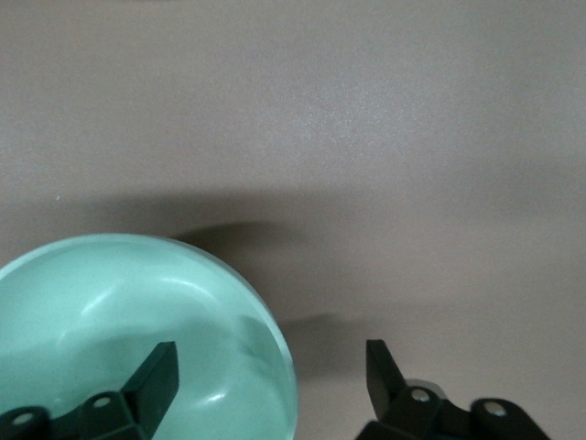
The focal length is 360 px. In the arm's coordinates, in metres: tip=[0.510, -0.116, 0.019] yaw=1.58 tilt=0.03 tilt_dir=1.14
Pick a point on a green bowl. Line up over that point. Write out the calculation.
Green bowl: pixel (90, 302)
Spot straight below the gripper: (271, 350)
Error right in the picture ≈ -0.087 m
Error up in the picture ≈ 0.021 m
Picture right, in the arm's axes = (cos(yaw), sin(yaw)) = (cos(1.58), sin(1.58)) = (-0.009, 1.000)
Picture up, in the arm's axes = (-sin(yaw), cos(yaw)) = (-1.000, -0.009)
Move = error right · picture right + error up · picture up = -0.087 · (-0.009, 1.000) + 0.021 · (-1.000, -0.009) = (-0.020, -0.087) m
New position = tip + move = (0.510, -0.116) + (-0.020, -0.087) = (0.490, -0.203) m
Distance to move = √((-0.020)² + (-0.087)²) = 0.089 m
Lined up to begin with (within 0.02 m)? 0.089 ≥ 0.02, so no
